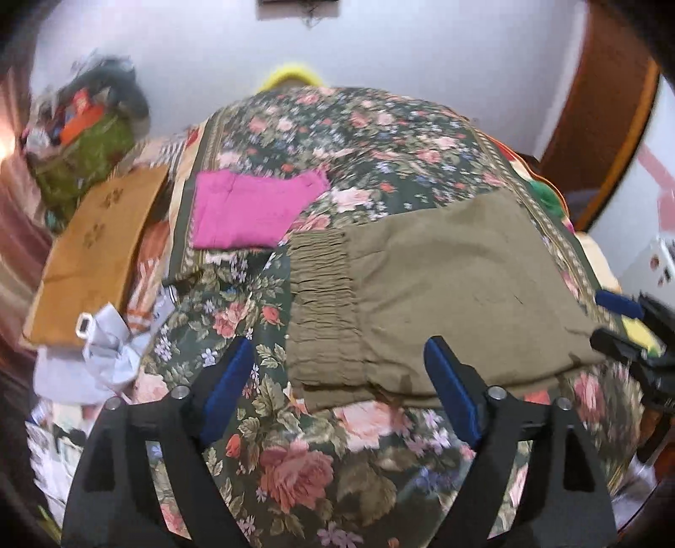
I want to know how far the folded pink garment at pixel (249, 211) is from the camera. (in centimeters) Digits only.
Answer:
40.2
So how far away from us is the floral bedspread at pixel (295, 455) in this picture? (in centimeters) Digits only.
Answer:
14.9
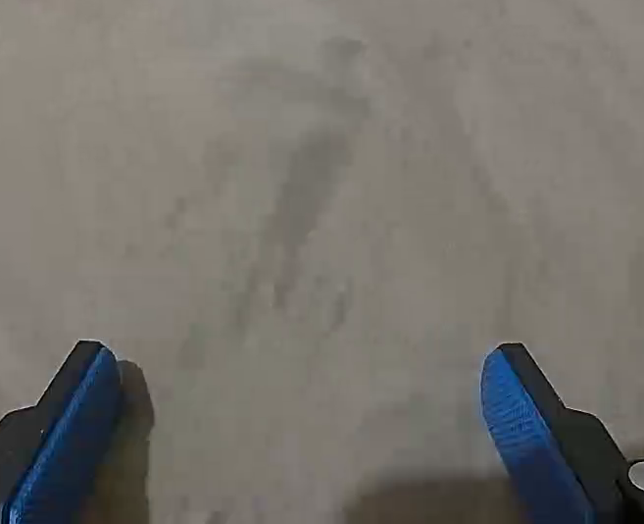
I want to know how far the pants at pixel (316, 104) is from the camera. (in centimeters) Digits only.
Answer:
15.5
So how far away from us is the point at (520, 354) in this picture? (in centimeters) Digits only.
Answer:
10.8
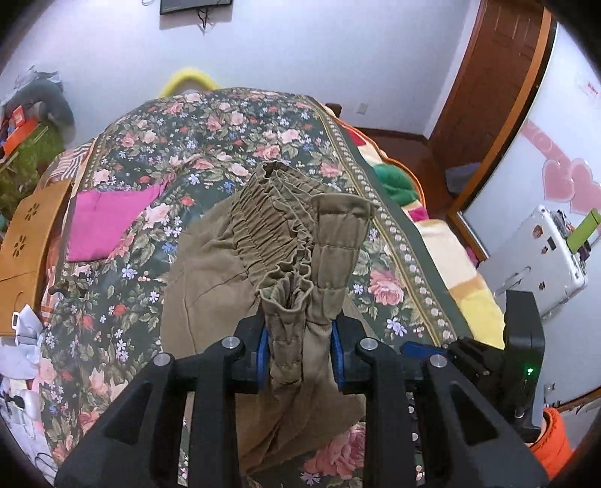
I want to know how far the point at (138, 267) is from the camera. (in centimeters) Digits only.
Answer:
25.5
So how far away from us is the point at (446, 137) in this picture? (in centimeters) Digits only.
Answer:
172.4
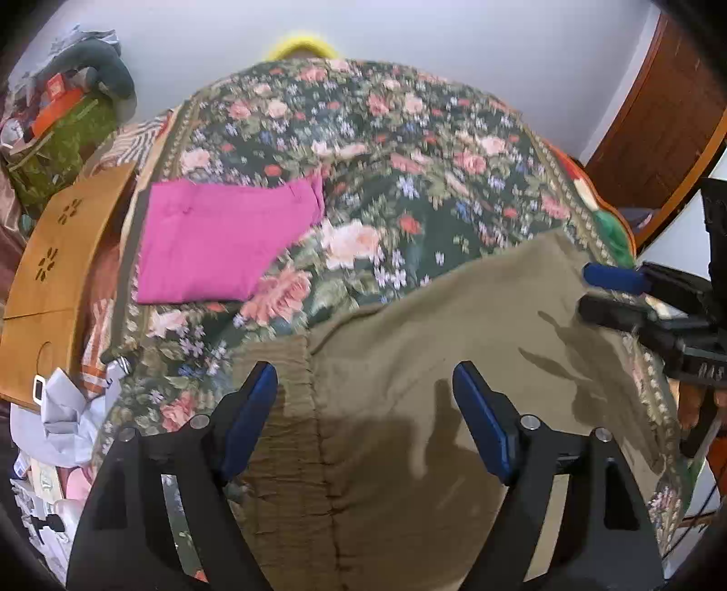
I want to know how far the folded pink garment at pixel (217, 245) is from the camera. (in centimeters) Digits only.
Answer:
28.8
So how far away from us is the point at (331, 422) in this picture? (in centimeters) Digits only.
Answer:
13.8
